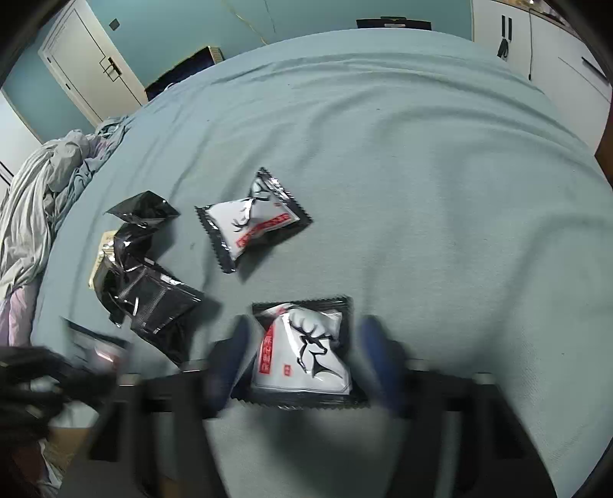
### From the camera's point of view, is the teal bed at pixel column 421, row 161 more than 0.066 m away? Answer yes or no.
Yes

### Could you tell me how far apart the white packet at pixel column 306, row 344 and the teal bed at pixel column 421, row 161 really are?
0.153 m

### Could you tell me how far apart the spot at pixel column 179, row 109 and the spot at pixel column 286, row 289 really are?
0.458 m

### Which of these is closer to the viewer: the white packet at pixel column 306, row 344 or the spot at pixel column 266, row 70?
The white packet at pixel column 306, row 344

